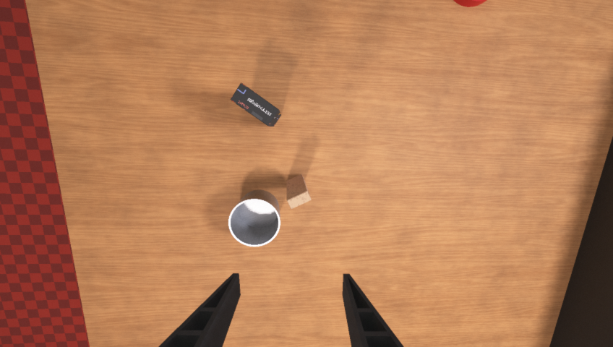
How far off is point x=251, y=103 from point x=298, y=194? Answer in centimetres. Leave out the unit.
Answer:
11.8
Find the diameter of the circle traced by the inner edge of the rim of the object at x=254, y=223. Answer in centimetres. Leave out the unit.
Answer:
6.9
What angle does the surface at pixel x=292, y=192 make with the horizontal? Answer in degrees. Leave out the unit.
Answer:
90
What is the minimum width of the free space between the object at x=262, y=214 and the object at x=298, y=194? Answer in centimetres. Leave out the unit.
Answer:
2.7
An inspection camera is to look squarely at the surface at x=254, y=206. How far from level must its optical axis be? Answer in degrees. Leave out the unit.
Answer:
90
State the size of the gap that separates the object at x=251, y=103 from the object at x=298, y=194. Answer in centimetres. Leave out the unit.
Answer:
8.9
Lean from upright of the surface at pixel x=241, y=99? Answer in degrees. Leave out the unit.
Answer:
90
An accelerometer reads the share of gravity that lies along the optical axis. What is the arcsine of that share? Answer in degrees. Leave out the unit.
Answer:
77
